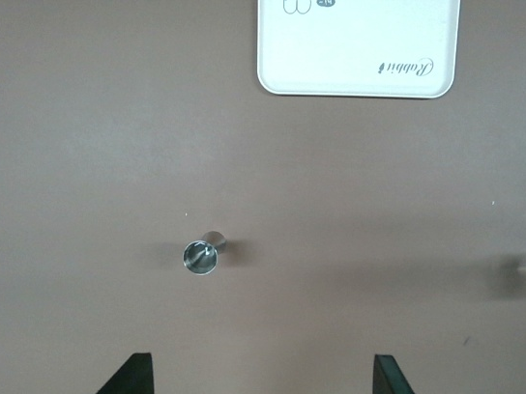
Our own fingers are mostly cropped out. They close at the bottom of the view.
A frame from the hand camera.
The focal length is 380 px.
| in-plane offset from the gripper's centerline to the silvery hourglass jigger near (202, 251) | 11 centimeters to the left, 1 centimeter up. |
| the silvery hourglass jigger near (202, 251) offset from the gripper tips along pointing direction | 35 centimeters. |
